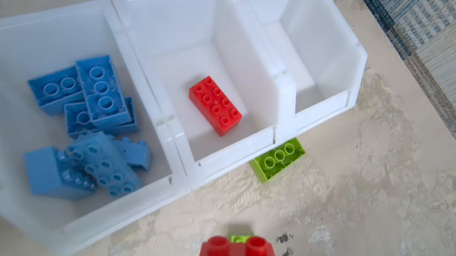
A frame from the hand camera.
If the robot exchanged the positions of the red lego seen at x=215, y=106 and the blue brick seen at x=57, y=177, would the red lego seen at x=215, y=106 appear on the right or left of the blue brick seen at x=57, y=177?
Left
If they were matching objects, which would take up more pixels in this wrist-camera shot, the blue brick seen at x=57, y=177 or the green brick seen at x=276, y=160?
The blue brick
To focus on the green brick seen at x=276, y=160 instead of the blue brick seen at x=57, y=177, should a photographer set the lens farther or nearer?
Farther
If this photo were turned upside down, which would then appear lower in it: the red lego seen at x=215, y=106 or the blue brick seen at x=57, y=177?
The red lego
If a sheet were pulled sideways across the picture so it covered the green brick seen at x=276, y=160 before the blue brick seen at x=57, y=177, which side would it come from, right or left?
Right
